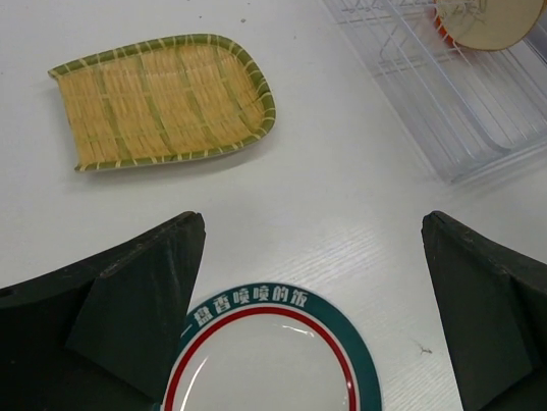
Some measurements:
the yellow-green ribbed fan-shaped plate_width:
20.4 cm
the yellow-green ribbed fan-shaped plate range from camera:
45.6 cm
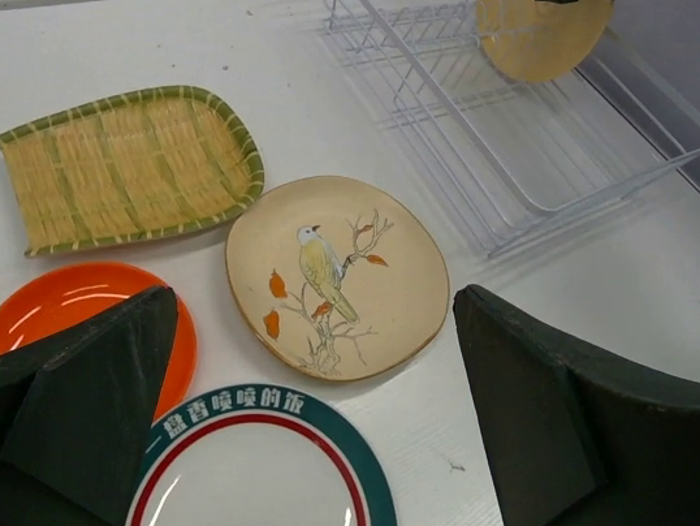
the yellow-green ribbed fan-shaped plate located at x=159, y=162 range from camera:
48.3 cm
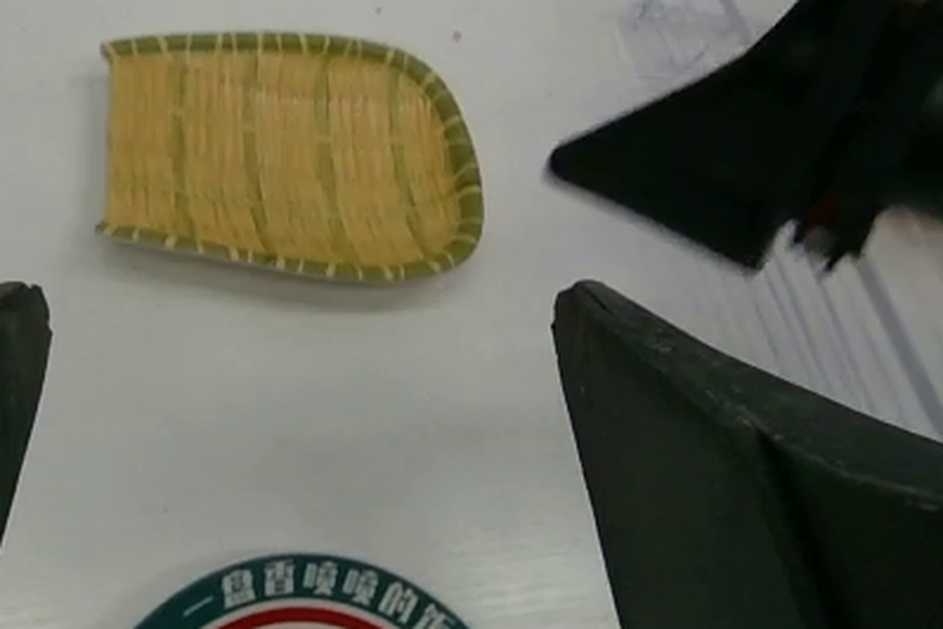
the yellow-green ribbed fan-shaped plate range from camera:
53.1 cm
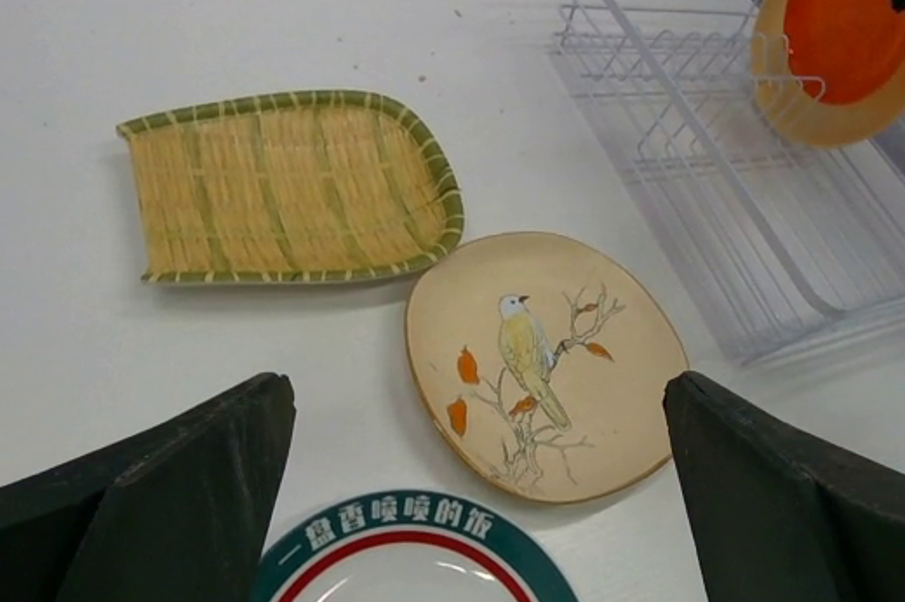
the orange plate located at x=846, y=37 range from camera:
61.6 cm
